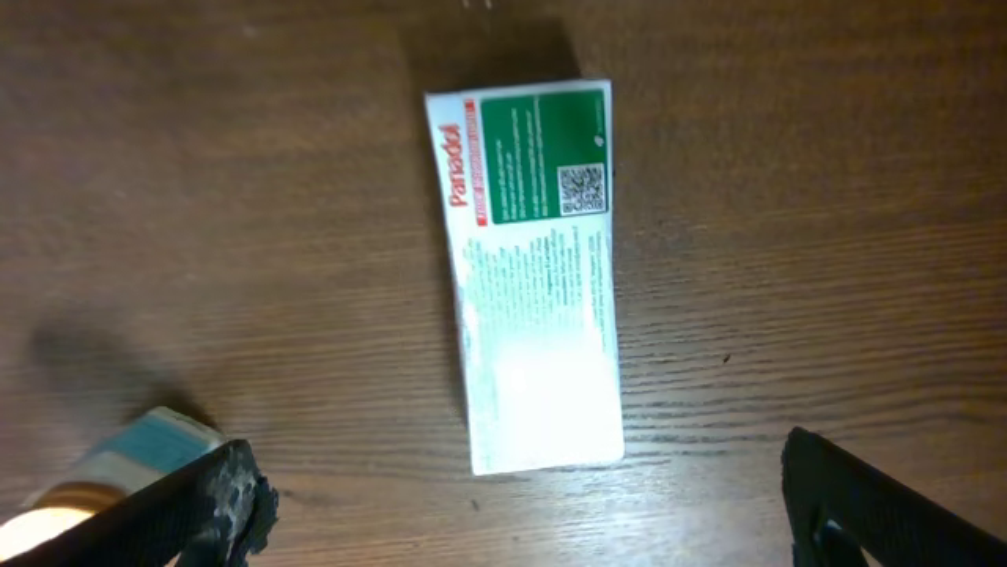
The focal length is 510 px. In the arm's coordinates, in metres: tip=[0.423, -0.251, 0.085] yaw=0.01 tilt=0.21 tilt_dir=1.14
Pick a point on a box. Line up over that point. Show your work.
Box: pixel (535, 276)
Where the gripper would land: (480, 346)
Gap right in the picture ≈ 0.016 m
Gap up in the picture ≈ 0.022 m
Picture right, in the arm's axes = (cos(yaw), sin(yaw)) = (cos(0.01), sin(0.01)) = (1.000, 0.010)
Picture up, in the arm's axes = (-sin(yaw), cos(yaw)) = (-0.010, 1.000)
Move = gap right × picture right + gap up × picture up = 0.016 × (1.000, 0.010) + 0.022 × (-0.010, 1.000) = (0.016, 0.022) m
New position = tip + move = (0.423, -0.251) + (0.016, 0.022) = (0.439, -0.229) m
Distance to move = √(0.016² + 0.022²) = 0.027 m
Lined up to begin with (within 0.02 m)? 0.027 ≥ 0.02, so no
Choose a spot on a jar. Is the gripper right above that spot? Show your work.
Jar: pixel (110, 465)
Where the gripper would land: (480, 346)
Gap right in the picture ≈ -0.113 m
Gap up in the picture ≈ -0.035 m
Picture right, in the arm's axes = (cos(yaw), sin(yaw)) = (cos(0.01), sin(0.01)) = (1.000, 0.010)
Picture up, in the arm's axes = (-sin(yaw), cos(yaw)) = (-0.010, 1.000)
Move = gap right × picture right + gap up × picture up = -0.113 × (1.000, 0.010) + (-0.035) × (-0.010, 1.000) = (-0.113, -0.036) m
New position = tip + move = (0.423, -0.251) + (-0.113, -0.036) = (0.310, -0.287) m
Distance to move = √((-0.113)² + (-0.036)²) = 0.119 m
Lined up (within 0.02 m)? 0.119 ≥ 0.02, so no
